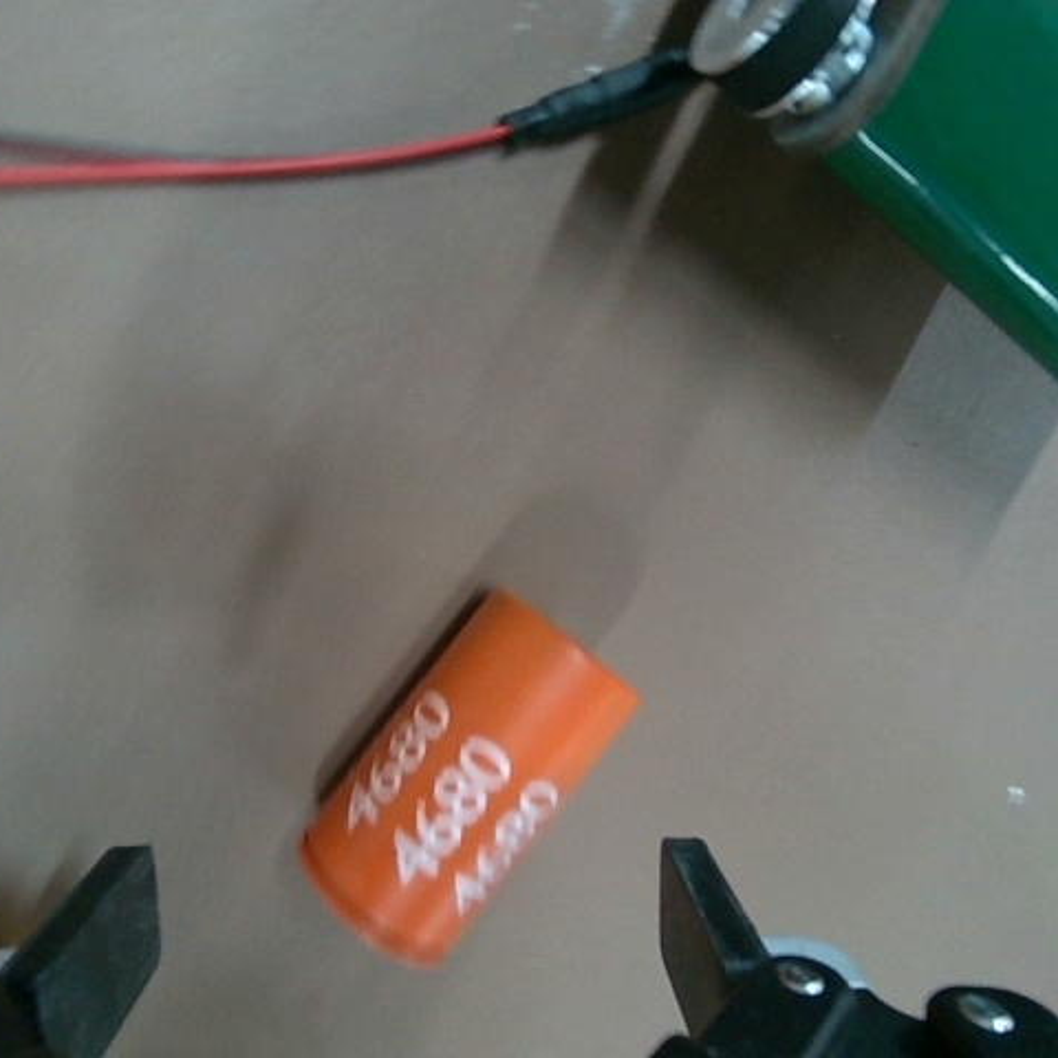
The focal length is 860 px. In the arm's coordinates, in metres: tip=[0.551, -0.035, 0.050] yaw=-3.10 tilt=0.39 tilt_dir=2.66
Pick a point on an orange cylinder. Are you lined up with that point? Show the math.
Orange cylinder: pixel (472, 805)
Going straight down, the gripper lands at: (373, 774)
Offset right in the picture ≈ 0.019 m
Offset up in the picture ≈ -0.004 m
Picture right, in the arm's axes = (cos(yaw), sin(yaw)) = (cos(-3.10), sin(-3.10)) = (-0.999, -0.042)
Picture up, in the arm's axes = (-sin(yaw), cos(yaw)) = (0.042, -0.999)
Move = offset right × picture right + offset up × picture up = 0.019 × (-0.999, -0.042) + (-0.004) × (0.042, -0.999) = (-0.019, 0.003) m
New position = tip + move = (0.551, -0.035) + (-0.019, 0.003) = (0.532, -0.032) m
Distance to move = √((-0.019)² + 0.003²) = 0.019 m
Lined up (within 0.02 m)? 0.019 < 0.02, so yes
